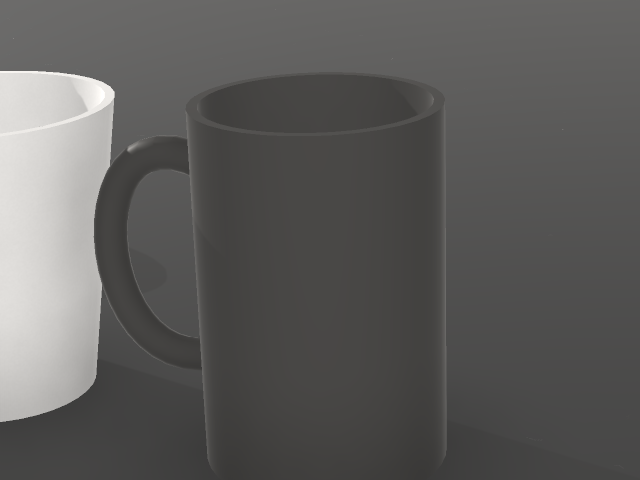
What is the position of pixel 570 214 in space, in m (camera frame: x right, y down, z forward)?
(0.105, -0.011, 0.629)

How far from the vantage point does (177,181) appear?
69.2cm

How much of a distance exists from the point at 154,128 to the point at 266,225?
0.413m

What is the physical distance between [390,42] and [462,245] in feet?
1.287

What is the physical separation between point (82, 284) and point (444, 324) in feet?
0.381

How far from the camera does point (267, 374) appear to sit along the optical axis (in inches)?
15.53

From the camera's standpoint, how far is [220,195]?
0.386m

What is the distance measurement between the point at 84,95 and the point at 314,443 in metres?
0.151

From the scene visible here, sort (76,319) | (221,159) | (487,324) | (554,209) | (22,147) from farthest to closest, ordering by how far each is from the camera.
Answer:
(554,209) > (487,324) > (76,319) > (22,147) > (221,159)

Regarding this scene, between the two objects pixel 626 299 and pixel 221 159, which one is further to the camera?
pixel 626 299

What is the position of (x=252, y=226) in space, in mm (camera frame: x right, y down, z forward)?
(-17, -3, 382)

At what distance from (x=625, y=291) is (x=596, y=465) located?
5.34 inches

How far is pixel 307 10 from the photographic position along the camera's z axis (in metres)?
1.080

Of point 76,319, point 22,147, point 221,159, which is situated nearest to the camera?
point 221,159

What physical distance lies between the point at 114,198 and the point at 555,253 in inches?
8.51

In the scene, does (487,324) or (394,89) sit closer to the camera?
(394,89)

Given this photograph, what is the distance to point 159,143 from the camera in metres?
0.421

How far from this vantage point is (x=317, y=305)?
15.14 inches

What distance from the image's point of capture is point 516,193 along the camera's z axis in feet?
2.160

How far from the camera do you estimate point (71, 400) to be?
0.471m

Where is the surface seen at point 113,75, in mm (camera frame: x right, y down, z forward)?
(-124, -99, 902)

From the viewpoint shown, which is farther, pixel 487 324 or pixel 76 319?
pixel 487 324

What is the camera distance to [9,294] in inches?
17.36
